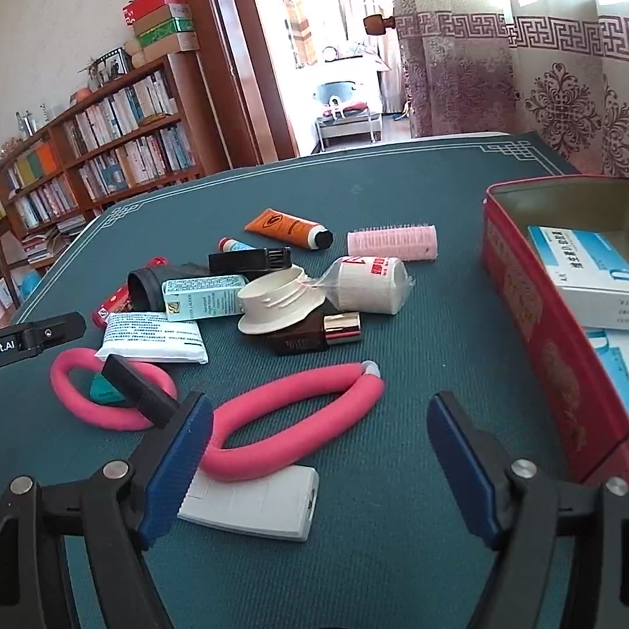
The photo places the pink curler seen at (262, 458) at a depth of 15.1 cm.
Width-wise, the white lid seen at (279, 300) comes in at 4.9 cm.
